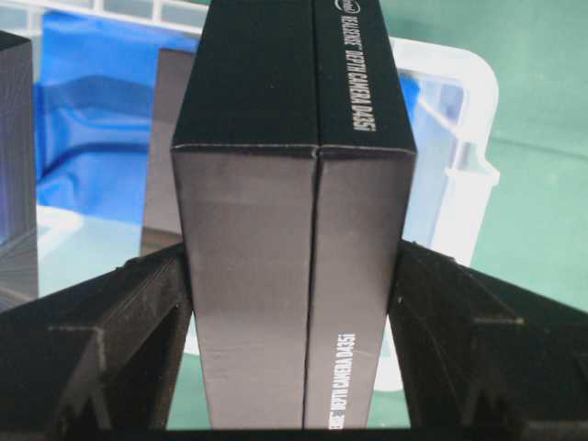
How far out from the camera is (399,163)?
106 mm

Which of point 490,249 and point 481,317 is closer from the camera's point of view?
point 481,317

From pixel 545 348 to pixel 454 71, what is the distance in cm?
23.5

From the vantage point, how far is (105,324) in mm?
94

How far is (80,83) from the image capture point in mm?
467

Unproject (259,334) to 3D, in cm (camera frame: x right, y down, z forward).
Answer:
(-0.7, 2.6, 14.4)

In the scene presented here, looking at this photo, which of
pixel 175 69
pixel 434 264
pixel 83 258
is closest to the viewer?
pixel 434 264

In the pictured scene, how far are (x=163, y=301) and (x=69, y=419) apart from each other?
42mm

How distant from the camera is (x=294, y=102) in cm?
11.4

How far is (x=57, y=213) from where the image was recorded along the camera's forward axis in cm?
50.4

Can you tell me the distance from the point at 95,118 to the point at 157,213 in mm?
140

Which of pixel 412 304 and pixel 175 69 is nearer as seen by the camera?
pixel 412 304

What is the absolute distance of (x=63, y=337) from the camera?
0.089 metres

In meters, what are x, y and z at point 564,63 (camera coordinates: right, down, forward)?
(0.204, -0.122, 0.443)

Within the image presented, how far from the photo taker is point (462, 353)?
0.317 feet

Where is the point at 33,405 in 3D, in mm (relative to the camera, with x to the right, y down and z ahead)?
(-34, 23, 78)

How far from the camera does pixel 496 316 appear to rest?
9.5cm

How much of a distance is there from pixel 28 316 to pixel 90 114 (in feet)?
1.341

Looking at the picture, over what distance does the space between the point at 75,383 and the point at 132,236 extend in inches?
16.96

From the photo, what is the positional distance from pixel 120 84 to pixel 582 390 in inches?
17.45

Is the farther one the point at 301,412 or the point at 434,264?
the point at 301,412

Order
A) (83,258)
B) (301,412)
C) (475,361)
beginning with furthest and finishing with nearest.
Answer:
(83,258) → (301,412) → (475,361)

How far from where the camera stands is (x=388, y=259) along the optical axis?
12.6 centimetres
